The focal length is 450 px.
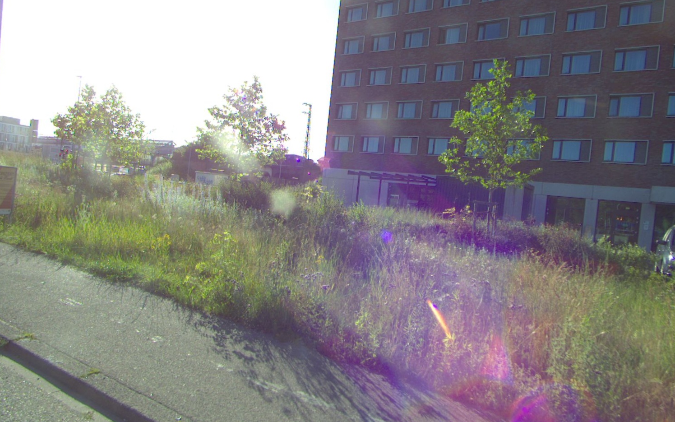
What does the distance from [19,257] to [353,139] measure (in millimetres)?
36334

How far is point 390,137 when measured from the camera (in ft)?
130

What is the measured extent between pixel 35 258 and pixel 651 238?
33578 mm

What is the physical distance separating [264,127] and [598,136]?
81.6 ft

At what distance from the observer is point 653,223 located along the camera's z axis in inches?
1145

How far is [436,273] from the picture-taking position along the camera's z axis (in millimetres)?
6705

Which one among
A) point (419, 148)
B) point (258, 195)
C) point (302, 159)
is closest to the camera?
point (258, 195)

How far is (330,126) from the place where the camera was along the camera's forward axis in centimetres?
4328

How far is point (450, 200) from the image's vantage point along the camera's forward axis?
95.4 feet

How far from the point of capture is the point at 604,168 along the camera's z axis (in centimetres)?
3064

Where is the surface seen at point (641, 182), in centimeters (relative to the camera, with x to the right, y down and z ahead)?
(2007, -180, 2947)

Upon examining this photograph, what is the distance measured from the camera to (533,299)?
591 centimetres

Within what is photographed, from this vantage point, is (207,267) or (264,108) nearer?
(207,267)

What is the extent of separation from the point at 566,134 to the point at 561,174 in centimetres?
283

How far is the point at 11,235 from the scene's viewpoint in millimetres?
8184

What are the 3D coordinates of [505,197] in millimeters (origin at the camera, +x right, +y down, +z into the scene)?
(10199, -765, 27138)

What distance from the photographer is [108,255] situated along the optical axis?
7.40 meters

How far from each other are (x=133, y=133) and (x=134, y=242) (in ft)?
57.8

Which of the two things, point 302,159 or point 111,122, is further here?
point 302,159

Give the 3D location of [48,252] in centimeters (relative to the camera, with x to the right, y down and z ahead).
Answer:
(-453, 62, 695)

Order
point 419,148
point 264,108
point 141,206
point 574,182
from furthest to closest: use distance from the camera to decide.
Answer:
point 419,148 → point 574,182 → point 264,108 → point 141,206

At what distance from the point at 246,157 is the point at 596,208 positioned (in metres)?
25.3

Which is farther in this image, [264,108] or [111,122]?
[111,122]
